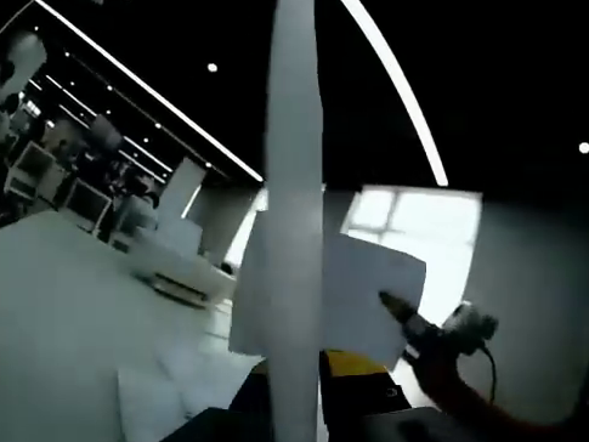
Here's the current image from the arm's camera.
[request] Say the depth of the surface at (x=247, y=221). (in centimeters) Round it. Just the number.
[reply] 496
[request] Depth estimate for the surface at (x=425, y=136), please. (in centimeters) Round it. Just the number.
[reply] 191
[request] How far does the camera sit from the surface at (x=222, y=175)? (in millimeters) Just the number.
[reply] 5871
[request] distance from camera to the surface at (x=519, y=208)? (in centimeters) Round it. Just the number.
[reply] 189
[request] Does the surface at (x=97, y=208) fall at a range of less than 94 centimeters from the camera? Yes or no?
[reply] No
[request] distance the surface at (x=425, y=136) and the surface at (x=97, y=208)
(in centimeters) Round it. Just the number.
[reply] 289
